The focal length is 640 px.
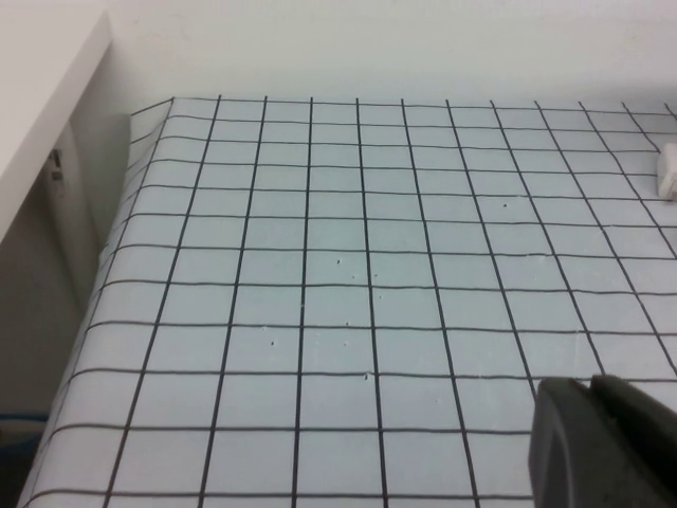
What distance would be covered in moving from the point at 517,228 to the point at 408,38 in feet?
0.735

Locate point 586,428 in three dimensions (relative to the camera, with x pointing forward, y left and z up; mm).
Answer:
(89, -35, -23)

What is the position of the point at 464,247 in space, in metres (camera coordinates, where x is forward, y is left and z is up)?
(0.471, -0.096, 0.011)

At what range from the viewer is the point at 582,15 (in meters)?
0.589

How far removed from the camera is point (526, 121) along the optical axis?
62.4 centimetres

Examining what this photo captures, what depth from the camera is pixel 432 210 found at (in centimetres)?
50.5

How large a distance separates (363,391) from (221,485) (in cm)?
9.4

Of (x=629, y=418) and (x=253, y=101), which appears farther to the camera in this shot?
(x=253, y=101)

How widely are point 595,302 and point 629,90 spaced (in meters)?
0.309

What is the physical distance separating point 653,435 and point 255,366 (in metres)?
0.306

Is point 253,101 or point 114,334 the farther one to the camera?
point 253,101

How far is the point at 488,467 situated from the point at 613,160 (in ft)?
1.161

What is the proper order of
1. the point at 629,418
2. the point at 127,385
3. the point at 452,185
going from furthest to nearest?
1. the point at 452,185
2. the point at 127,385
3. the point at 629,418

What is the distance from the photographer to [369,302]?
425 mm

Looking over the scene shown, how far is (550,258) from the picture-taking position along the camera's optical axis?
465 millimetres

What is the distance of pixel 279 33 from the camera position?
0.589 m

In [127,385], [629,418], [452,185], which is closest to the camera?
[629,418]

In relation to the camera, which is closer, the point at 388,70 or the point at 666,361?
the point at 666,361

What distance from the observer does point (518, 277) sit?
44.8cm

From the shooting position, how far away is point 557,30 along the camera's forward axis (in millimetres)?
597

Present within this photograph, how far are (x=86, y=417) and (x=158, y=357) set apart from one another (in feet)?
0.171

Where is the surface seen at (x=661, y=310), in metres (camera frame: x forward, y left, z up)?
(0.426, -0.216, -0.032)

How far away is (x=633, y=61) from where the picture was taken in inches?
24.30
